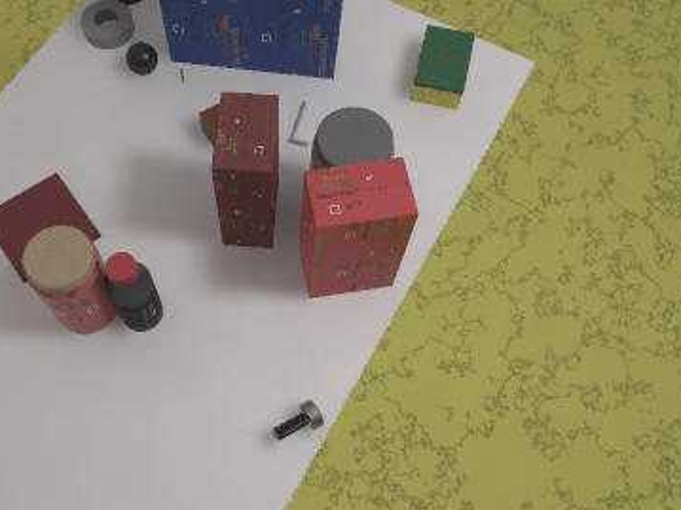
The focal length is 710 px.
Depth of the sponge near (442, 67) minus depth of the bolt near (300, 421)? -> 7.6 in
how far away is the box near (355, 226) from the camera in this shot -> 25.6 in
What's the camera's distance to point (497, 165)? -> 69.6 in
